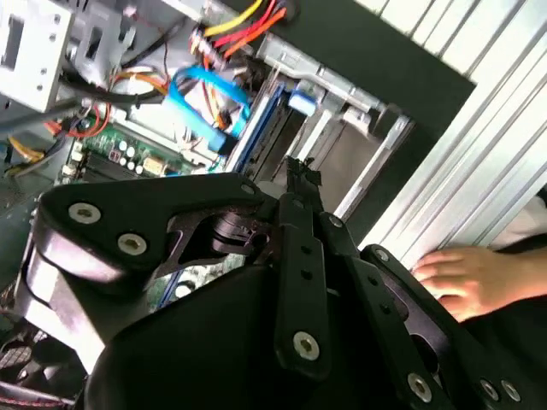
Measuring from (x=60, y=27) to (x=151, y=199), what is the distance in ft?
0.525

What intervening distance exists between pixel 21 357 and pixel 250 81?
0.361 m

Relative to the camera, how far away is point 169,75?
0.309 m

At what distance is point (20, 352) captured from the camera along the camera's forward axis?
0.343 meters

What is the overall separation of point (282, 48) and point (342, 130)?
200 millimetres

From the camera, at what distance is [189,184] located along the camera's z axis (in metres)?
0.100

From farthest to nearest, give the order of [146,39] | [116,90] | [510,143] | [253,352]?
[510,143]
[116,90]
[146,39]
[253,352]

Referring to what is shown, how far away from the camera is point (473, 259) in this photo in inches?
17.52

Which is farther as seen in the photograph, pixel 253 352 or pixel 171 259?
pixel 171 259

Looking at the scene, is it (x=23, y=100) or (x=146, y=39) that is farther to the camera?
(x=146, y=39)

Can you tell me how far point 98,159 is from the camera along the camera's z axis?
0.358m

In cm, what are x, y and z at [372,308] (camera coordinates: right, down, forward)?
(2.4, 2.6, 8.2)

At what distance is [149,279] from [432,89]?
7.46 inches

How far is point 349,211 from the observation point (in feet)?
0.751

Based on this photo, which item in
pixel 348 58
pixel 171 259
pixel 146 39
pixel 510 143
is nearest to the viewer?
pixel 171 259

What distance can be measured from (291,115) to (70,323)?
0.581 feet

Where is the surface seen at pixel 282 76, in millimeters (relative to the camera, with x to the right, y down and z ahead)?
(7, -83, 221)

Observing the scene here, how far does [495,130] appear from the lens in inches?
15.30

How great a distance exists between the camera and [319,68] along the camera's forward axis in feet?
0.630

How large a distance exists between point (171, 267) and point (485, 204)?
448 mm

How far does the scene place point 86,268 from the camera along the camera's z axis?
68 millimetres

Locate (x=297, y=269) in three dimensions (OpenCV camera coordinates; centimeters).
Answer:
(0.6, 1.6, 8.3)

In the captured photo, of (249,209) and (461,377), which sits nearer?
(461,377)
